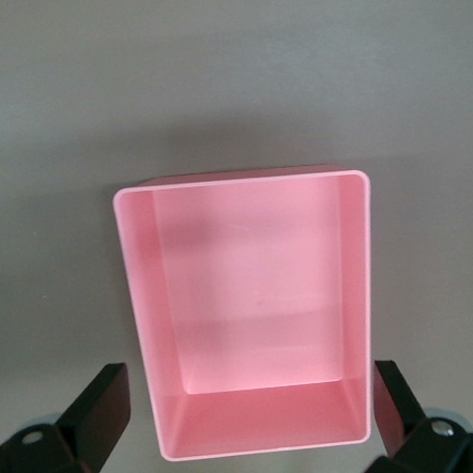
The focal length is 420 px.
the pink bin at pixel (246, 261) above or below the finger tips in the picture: Above.
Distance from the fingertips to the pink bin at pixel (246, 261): 352 millimetres.
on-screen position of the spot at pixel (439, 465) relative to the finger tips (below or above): Below.
